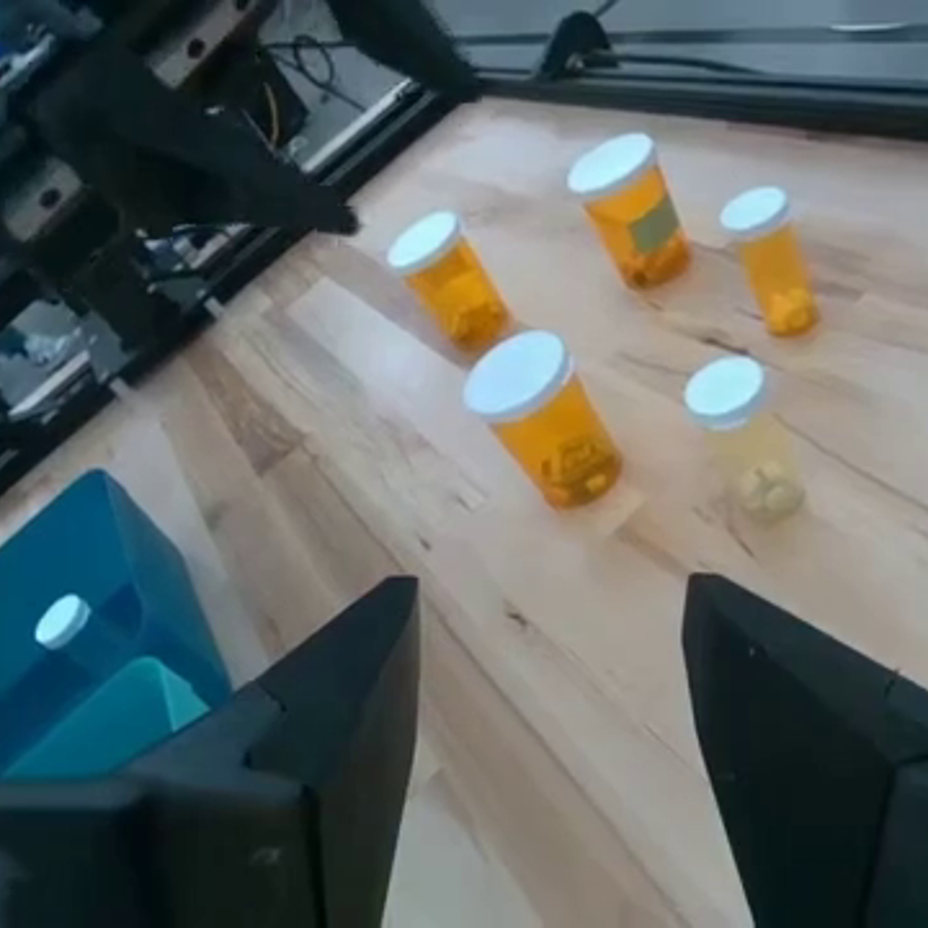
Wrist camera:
To keep the vial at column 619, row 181 in the shot while discarding one half, right or left, which half goes? Left.
A horizontal line sweeps down the photo from the top edge. Which of the white cap at column 522, row 375 or the vial does it touch first? The vial.
If the right half of the photo were blacked out, could you still see the vial? No.
